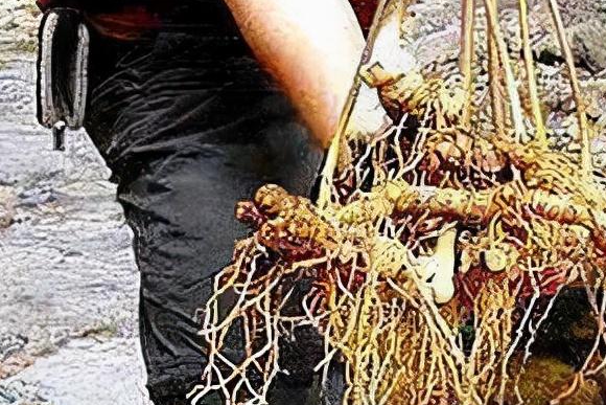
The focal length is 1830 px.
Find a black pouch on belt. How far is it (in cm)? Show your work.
Pixel: (62, 72)
Edges: (59, 150), (65, 8)
Size in the image = √((65 - 59)² + (150 - 8)²) = 142 px
Physical size ≈ 12.1 cm
Distance = focal length · physical size / size in the image = 1830 · 12.1 / 142 = 155.9 cm
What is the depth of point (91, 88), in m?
1.58
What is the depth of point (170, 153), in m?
1.50
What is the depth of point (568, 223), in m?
1.26
